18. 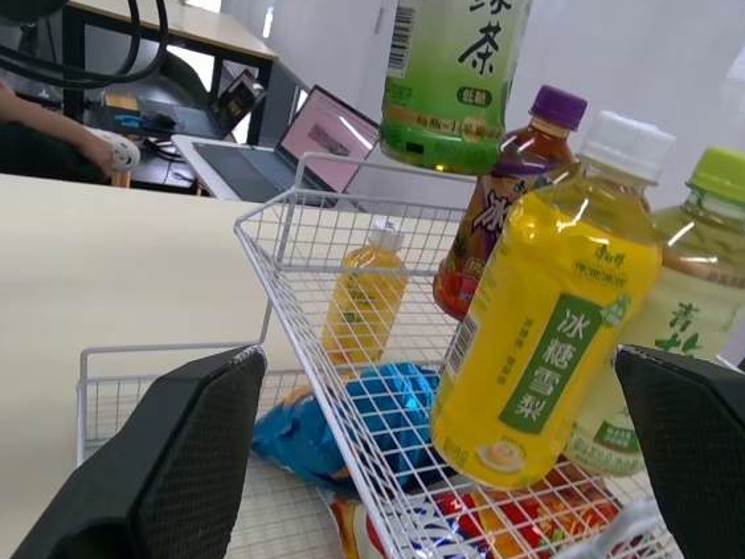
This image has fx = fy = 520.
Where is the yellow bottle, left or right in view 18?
Right
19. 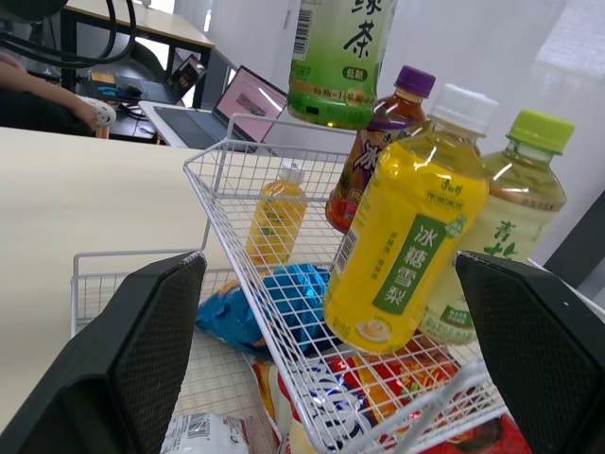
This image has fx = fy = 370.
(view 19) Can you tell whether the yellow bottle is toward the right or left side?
Right
